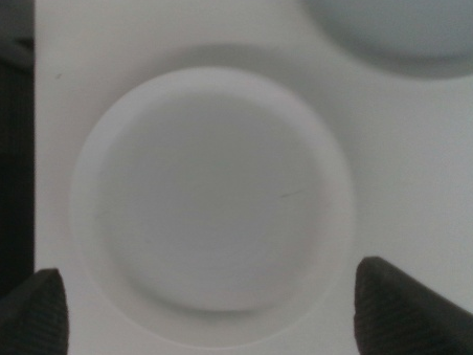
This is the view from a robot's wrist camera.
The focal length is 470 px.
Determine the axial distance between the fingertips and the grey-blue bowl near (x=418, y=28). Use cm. The grey-blue bowl near (x=418, y=28): 23.7 cm.
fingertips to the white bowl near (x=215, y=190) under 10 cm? No.
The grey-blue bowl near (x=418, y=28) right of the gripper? Yes.
